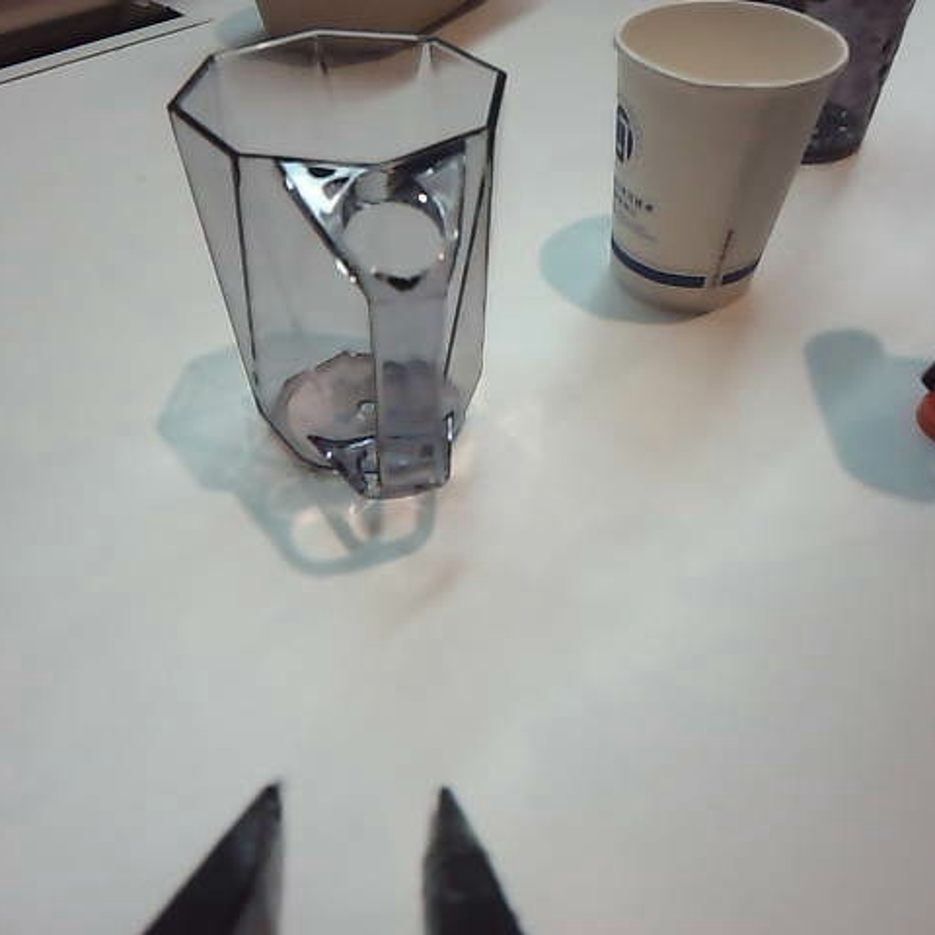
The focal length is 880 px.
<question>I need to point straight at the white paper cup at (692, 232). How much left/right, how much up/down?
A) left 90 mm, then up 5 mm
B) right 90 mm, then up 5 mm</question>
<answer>B)</answer>
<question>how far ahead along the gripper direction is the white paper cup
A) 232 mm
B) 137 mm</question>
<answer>A)</answer>
